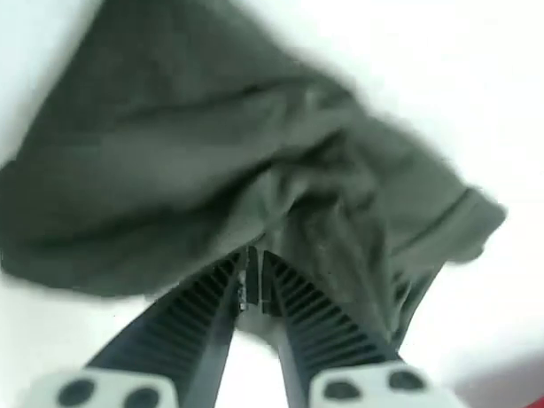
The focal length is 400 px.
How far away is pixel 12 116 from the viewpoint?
18.4cm

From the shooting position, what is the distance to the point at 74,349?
0.222 m

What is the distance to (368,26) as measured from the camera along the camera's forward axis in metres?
0.171

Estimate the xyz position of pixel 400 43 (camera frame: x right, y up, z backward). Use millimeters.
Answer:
(55, 69, -173)

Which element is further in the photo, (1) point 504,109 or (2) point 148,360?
(1) point 504,109

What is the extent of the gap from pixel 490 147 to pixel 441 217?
3.9cm

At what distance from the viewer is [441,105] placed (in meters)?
0.182

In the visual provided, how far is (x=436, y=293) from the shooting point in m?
0.215

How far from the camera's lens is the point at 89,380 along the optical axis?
74mm

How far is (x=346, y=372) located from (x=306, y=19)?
0.143 metres

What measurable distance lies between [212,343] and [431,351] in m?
0.177

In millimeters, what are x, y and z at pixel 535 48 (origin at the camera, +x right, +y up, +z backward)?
(115, 68, -175)

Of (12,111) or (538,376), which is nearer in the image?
(12,111)

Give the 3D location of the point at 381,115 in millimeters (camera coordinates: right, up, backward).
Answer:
(50, 40, -183)

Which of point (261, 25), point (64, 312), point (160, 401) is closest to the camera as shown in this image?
point (160, 401)

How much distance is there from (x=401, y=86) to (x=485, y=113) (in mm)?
41

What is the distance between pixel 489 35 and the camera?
0.173 meters

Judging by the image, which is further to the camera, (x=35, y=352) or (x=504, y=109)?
(x=35, y=352)

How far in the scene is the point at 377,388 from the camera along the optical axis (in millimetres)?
73

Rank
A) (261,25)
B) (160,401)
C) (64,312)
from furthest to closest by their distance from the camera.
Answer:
(64,312) → (261,25) → (160,401)

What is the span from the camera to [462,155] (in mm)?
191

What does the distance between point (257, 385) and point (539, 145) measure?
193mm
